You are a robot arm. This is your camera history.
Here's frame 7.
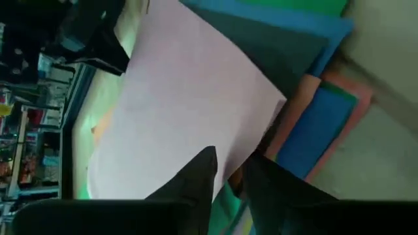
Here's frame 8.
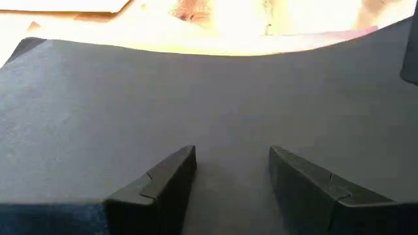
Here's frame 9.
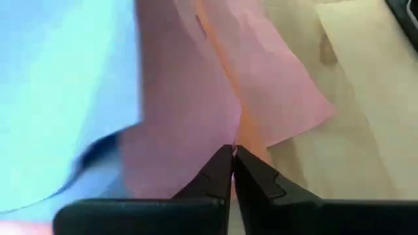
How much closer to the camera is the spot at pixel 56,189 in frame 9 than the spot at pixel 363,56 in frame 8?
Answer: 57 mm
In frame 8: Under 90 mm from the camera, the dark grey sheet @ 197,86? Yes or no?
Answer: no
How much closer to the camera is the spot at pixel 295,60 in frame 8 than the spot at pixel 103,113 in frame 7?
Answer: 204 mm
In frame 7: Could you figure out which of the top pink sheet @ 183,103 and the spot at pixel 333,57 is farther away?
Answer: the top pink sheet @ 183,103
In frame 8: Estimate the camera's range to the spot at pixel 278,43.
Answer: 195 mm
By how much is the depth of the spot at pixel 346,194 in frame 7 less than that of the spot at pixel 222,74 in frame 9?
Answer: 42 mm
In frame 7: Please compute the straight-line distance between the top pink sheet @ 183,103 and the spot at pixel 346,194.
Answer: 139 mm
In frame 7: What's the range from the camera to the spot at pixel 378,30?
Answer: 96 mm
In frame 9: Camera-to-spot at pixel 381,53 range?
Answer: 139 mm
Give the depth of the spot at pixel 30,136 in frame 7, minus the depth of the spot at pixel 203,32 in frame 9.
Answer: 2965 mm
